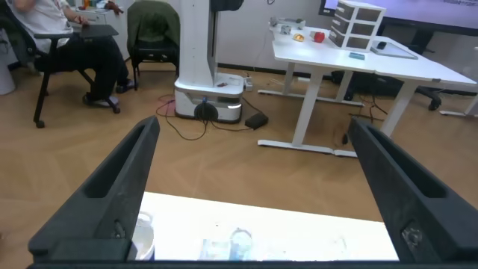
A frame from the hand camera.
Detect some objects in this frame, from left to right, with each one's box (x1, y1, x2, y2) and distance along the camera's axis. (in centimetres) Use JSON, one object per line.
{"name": "dark green jacket", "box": [127, 0, 180, 55], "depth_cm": 237.1}
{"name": "black office chair", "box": [128, 1, 180, 90], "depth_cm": 241.9}
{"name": "black power adapter", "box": [245, 113, 268, 130], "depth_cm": 207.9}
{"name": "red mug", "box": [314, 32, 325, 43], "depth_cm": 182.8}
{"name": "white drawer organizer", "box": [329, 0, 386, 52], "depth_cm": 165.8}
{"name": "white tray", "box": [370, 41, 418, 60], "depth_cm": 182.8}

